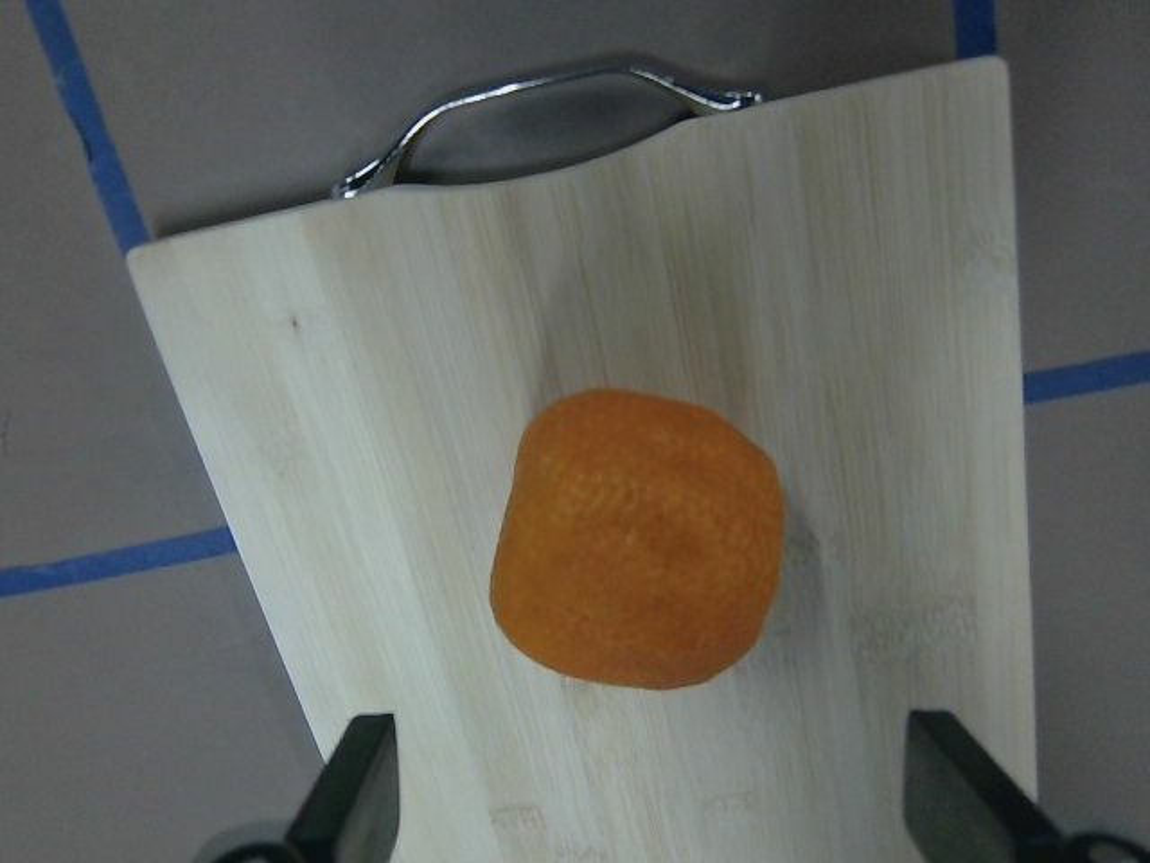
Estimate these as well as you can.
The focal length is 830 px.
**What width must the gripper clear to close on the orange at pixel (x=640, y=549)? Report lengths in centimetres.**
6.5cm.

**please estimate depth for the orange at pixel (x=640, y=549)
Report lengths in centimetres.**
18.2cm.

